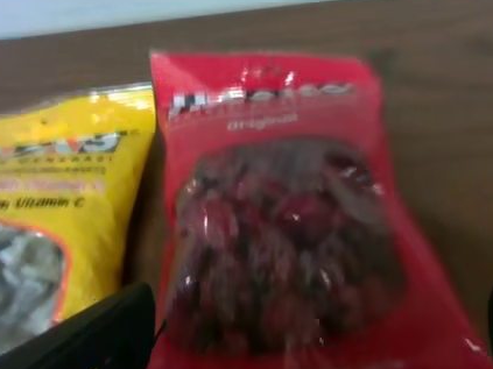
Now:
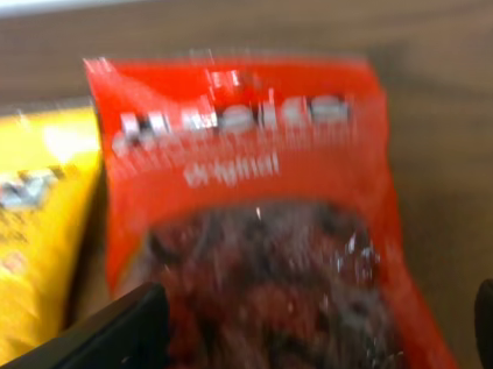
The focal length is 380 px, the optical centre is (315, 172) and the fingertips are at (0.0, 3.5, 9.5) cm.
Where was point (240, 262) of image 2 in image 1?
[269, 180]
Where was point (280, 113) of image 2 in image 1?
[297, 86]
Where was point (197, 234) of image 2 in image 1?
[235, 163]
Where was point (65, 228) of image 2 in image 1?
[132, 168]
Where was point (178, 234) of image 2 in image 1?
[221, 163]
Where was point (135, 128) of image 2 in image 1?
[184, 98]
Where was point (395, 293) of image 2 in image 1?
[389, 204]
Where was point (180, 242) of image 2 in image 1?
[222, 168]
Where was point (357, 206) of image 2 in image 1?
[357, 146]
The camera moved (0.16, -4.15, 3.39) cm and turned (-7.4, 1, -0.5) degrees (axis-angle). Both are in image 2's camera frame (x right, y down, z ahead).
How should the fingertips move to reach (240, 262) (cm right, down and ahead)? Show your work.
In image 1: (269, 180)
Lens distortion: small
Corrected for the turn = (269, 180) rotated by (7.4, -1, 0.5) degrees = (262, 130)
Shift in y = 130 - 262 = -132 px
Pixels from centre = 130 - 172 = -42 px
Depth = (focal length * move down - pixels from centre * move ahead) / shift = (380 * (-4.15) - (-42) * 3.39) / (-132) = (-1577 - (-142.38)) / (-132) = -1434.62 / (-132) = 10.9 cm
Right of the camera = (x - centre x) * depth / focal length = (240 - 315) * 10.9 / 380 = -2.2 cm
Down from the camera = (y - centre y) * depth / focal length = (262 - 172) * 10.9 / 380 = 2.6 cm
Offset = (right, down, depth) - fingertips = (-2.2, 2.6, 10.9) - (0.0, 3.5, 9.5) = (-2.2, -0.9, 1.4) cm
Would the fingertips close on that exact spot? no
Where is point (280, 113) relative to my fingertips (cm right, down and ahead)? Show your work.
In image 1: (297, 86)
Lens distortion: small
Corrected for the turn = (297, 86) rotated by (7.4, -1, 0.5) degrees = (291, 32)
Shift in y = 32 - 113 = -81 px
Pixels from centre = 32 - 172 = -140 px
Depth = (focal length * move down - pixels from centre * move ahead) / shift = (380 * (-4.15) - (-140) * 3.39) / (-81) = (-1577 - (-474.6)) / (-81) = -1102.4 / (-81) = 13.6 cm
Right of the camera = (x - centre x) * depth / focal length = (280 - 315) * 13.6 / 380 = -1.3 cm
Down from the camera = (y - centre y) * depth / focal length = (113 - 172) * 13.6 / 380 = -2.1 cm
Offset = (right, down, depth) - fingertips = (-1.3, -2.1, 13.6) - (0.0, 3.5, 9.5) = (-1.3, -5.6, 4.1) cm
Would the fingertips close on that exact spot? no
